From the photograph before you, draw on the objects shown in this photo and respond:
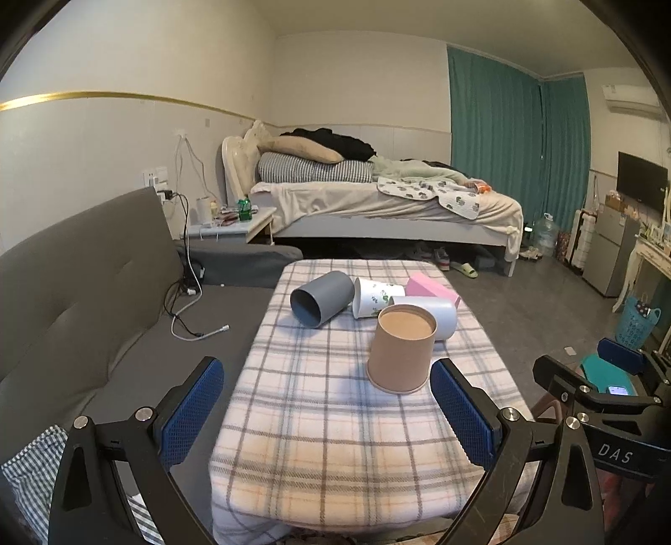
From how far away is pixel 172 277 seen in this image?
0.877 meters

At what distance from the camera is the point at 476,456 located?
0.059 m

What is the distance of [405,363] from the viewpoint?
0.917 ft

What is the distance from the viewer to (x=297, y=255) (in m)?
0.948

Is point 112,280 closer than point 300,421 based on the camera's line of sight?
No

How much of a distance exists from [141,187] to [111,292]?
20.02 inches

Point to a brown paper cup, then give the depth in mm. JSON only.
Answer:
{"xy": [401, 349], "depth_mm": 272}

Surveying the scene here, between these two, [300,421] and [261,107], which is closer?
[300,421]

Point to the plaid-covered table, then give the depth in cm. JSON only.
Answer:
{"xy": [318, 439], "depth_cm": 24.6}

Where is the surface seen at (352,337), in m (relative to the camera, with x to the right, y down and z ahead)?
(0.042, 0.080, 0.404)

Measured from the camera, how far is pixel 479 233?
4.984 feet

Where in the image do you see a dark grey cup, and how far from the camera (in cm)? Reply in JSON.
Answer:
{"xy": [320, 297], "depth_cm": 40.3}

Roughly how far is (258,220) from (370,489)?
1260 millimetres

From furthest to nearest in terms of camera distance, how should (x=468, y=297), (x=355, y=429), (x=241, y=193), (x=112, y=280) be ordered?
(x=241, y=193) → (x=468, y=297) → (x=112, y=280) → (x=355, y=429)

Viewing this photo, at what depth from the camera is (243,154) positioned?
1.558m

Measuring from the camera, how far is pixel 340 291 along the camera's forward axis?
43.6 centimetres

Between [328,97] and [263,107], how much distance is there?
83.5 cm

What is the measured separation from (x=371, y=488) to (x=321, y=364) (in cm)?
19.0

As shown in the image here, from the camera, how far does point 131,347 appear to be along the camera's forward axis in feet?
2.054

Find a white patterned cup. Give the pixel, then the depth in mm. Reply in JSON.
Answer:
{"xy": [375, 297], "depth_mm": 415}

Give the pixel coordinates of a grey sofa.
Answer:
[84, 285]

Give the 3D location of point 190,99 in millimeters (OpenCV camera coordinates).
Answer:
(-750, -1035, 997)
